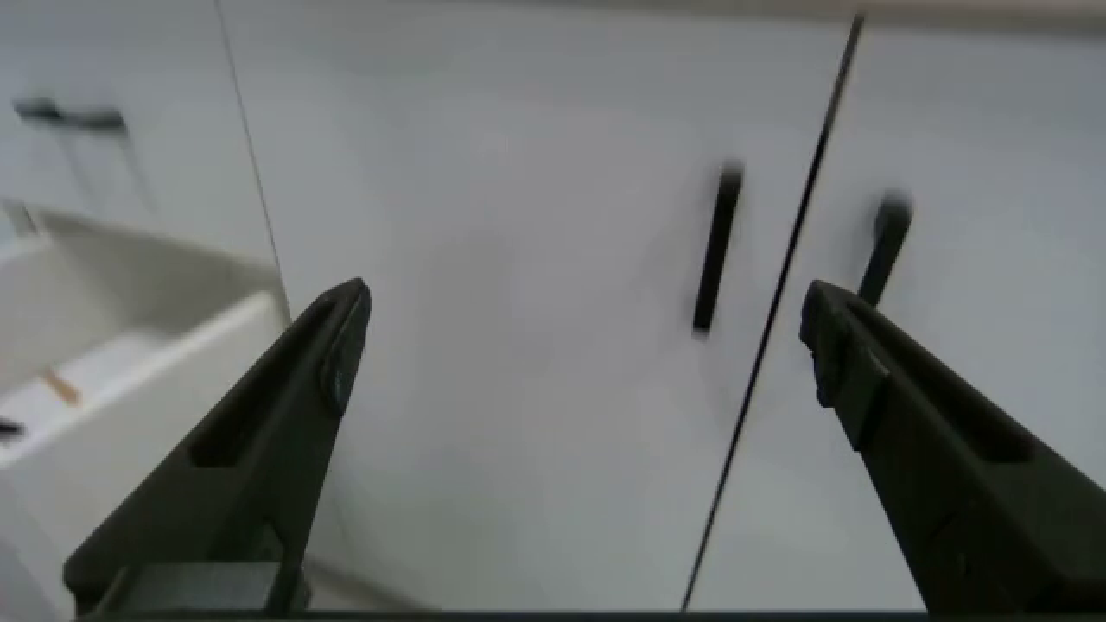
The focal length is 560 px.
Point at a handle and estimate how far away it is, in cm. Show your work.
Pixel: (731, 171)
Opposite edges: (698, 332), (734, 165)
Apparent span = √((734 − 698)² + (332 − 165)²) = 171 px
Physical span ≈ 10.1 cm
Depth = focal length × physical span / apparent span = 560 × 10.1 / 171 = 33.1 cm
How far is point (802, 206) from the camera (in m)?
0.31
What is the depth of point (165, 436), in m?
0.45
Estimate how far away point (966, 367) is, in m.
0.32
